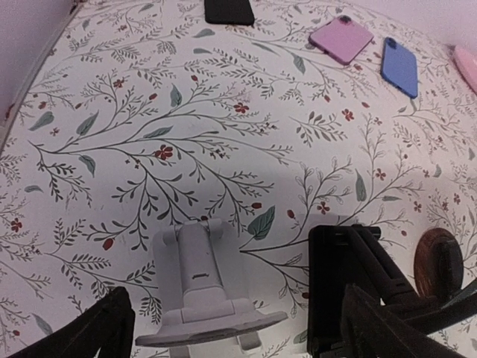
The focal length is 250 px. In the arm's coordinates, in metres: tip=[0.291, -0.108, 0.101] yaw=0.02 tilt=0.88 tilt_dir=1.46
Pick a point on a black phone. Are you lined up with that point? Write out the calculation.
Black phone: at (220, 11)
Spot straight below the gripper: (233, 301)
Gap right in the picture ≈ -0.008 m
Gap up in the picture ≈ 0.356 m
Picture right, in the arm's axes = (cos(yaw), sin(yaw)) = (cos(0.02), sin(0.02)) = (1.000, 0.020)
Picture up, in the arm's axes = (-sin(yaw), cos(yaw)) = (-0.020, 1.000)
Move = gap right × picture right + gap up × picture up = -0.008 × (1.000, 0.020) + 0.356 × (-0.020, 1.000) = (-0.015, 0.356) m
Target = tip + move = (0.291, -0.108) + (-0.015, 0.356) = (0.276, 0.248) m
Length of the move = √((-0.015)² + 0.356²) = 0.356 m
Lined up (within 0.02 m)? 0.356 ≥ 0.02, so no
